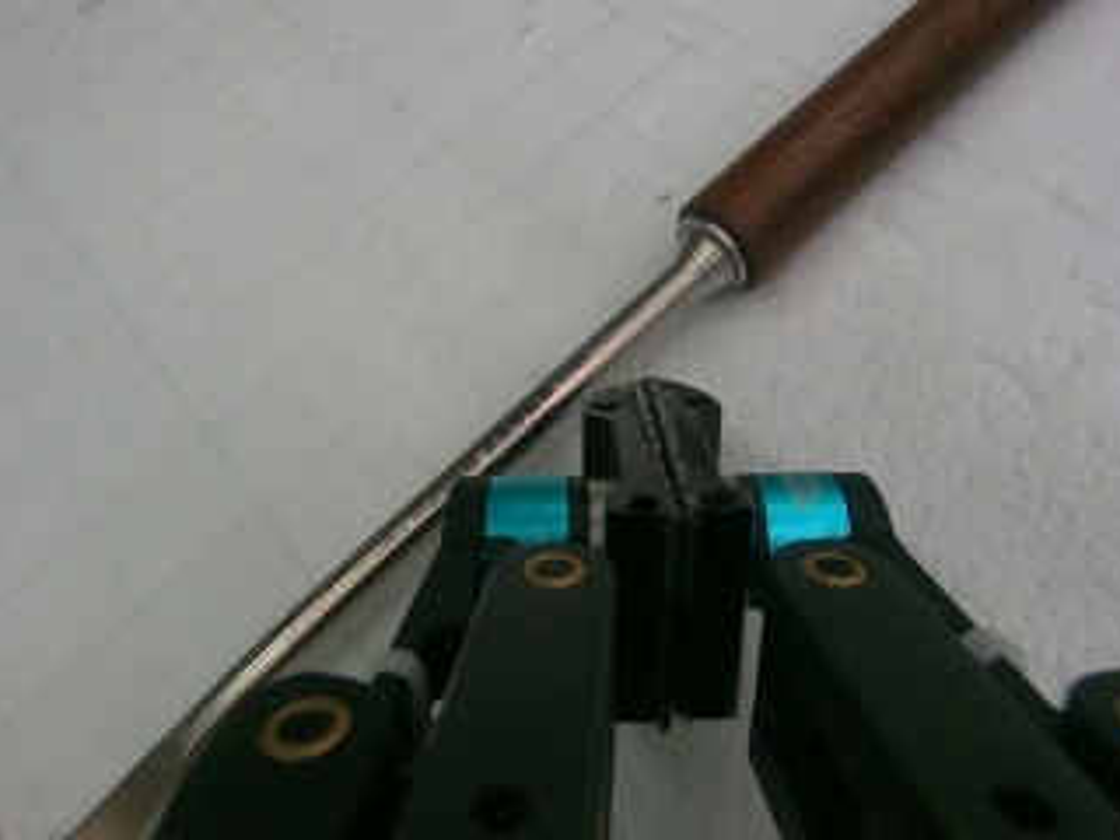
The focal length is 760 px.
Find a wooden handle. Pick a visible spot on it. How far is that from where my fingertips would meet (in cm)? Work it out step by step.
Where the fingertips would meet: pixel (626, 463), depth ≈ 11.2 cm
Wooden handle: pixel (785, 183), depth ≈ 11.9 cm
Forward = object depth - fingertip depth = 11.9 - 11.2 = 0.7 cm
Right of the fingertips ≈ 2.6 cm
Down from the fingertips ≈ -4.3 cm
Distance = sqrt(forward^2 + right^2 + down^2) = sqrt(0.7^2 + 2.6^2 + (-4.3)^2) = 5.1 cm
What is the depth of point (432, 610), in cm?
7.3
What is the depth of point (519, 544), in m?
0.079
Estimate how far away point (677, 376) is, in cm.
11.6
